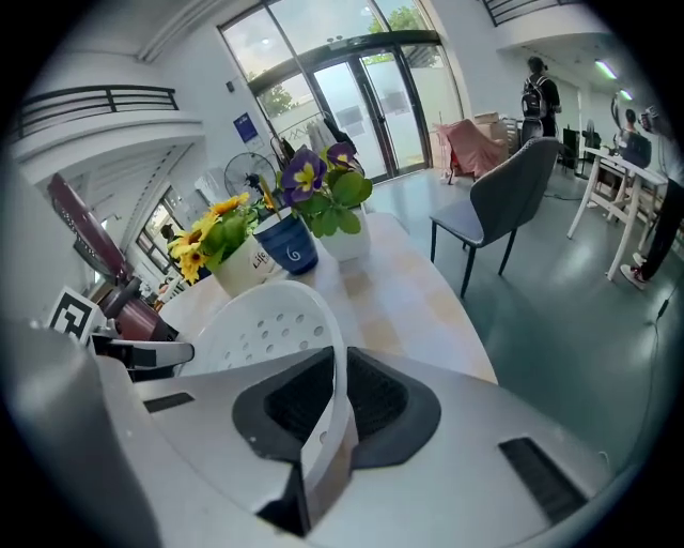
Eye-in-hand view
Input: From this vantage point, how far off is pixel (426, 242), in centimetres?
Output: 127.4 cm.
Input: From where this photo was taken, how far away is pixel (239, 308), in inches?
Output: 6.5 in.
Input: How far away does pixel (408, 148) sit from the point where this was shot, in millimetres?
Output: 2403 mm.
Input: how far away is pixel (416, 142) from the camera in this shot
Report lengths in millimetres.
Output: 2333 mm.
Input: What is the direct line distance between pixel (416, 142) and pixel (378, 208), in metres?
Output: 1.739 m.
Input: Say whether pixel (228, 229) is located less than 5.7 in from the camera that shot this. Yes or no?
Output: No.
